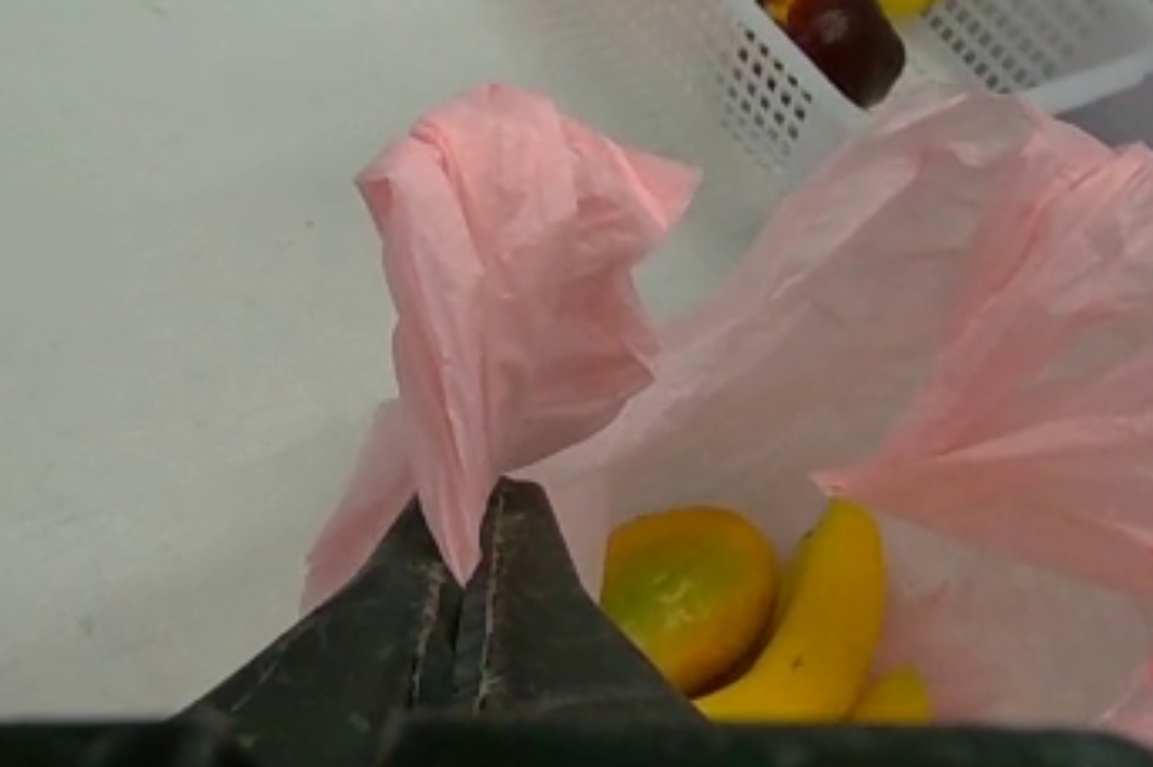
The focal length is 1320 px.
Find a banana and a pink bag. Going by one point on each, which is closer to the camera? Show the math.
Banana: pixel (809, 671), depth ≈ 42.7 cm
Pink bag: pixel (1010, 333), depth ≈ 35.9 cm
Depths: 35.9 < 42.7
Closer: pink bag
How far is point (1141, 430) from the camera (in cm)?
34.4
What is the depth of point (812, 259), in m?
0.357
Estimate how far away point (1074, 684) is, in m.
0.380
